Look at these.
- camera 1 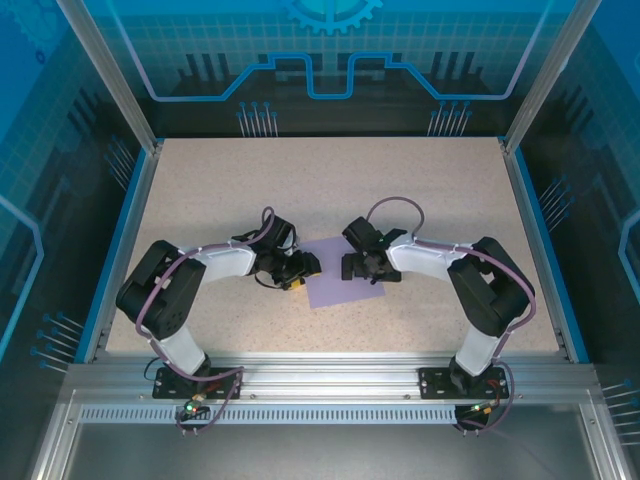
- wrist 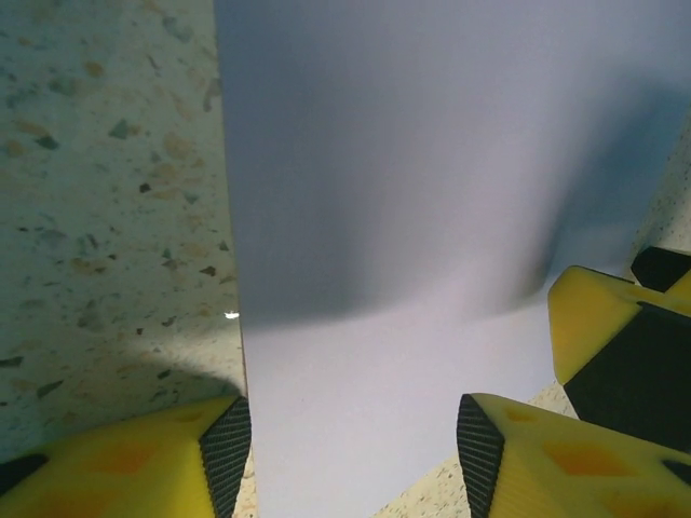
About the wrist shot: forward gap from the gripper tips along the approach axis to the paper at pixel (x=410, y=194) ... 2.6 centimeters
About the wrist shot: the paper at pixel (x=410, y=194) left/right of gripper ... Right
